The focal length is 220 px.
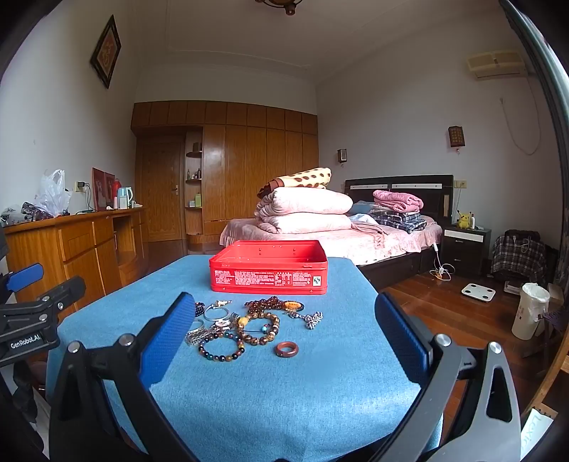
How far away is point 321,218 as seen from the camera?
5.153 feet

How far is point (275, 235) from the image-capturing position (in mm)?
1417

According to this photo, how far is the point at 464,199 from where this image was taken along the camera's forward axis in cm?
181.8

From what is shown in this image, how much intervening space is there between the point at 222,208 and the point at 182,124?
1680mm

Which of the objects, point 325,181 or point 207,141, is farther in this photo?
point 207,141

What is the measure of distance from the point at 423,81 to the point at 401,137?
3.008 ft

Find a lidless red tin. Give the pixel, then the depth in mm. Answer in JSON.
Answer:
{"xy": [268, 268], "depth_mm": 425}

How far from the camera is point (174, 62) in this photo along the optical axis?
268.6 centimetres

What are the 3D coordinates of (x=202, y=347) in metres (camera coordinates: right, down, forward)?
(-0.110, 0.152, 0.249)

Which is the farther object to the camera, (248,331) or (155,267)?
(155,267)

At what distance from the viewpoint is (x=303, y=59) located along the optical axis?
3.074m

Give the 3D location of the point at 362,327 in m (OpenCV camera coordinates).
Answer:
(0.117, 0.143, 0.295)

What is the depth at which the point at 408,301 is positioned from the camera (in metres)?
1.364

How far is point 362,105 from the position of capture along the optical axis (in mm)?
3035

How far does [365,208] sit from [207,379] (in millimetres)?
2880

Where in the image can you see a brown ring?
(286, 349)

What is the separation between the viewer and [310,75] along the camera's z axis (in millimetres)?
3687

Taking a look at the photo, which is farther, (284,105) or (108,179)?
(284,105)

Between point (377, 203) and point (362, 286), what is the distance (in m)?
1.789
